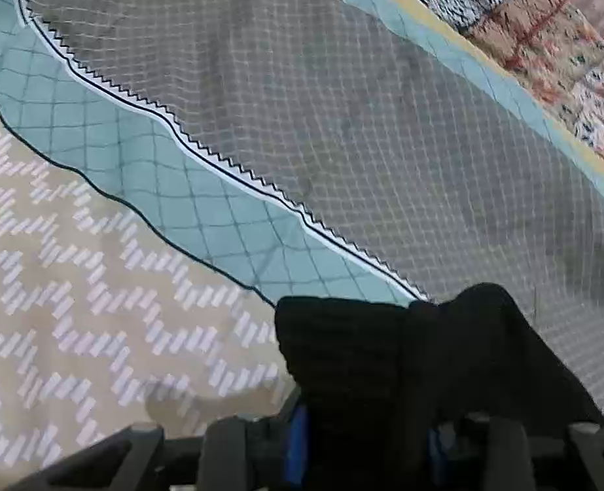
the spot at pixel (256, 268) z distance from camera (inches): 13
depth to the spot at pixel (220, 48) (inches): 16
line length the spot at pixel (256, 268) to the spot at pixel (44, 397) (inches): 6
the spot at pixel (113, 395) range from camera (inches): 9
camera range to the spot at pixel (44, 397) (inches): 8
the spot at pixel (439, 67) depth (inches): 18
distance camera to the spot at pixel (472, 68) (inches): 19
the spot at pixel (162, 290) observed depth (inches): 11
